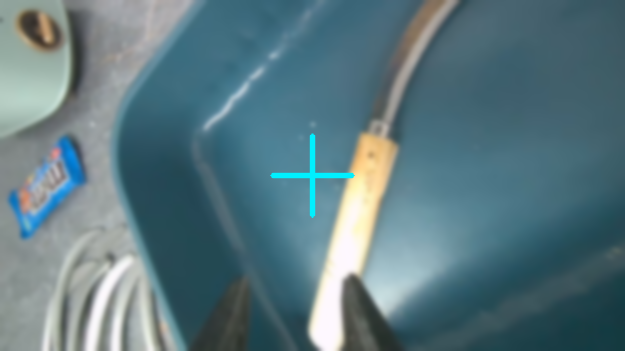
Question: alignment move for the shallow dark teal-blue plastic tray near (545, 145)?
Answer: Right 5 inches and up 1 inch

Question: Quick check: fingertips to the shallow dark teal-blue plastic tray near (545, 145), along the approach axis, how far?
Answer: ~3 inches

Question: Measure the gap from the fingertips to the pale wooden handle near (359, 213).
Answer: ~3 inches

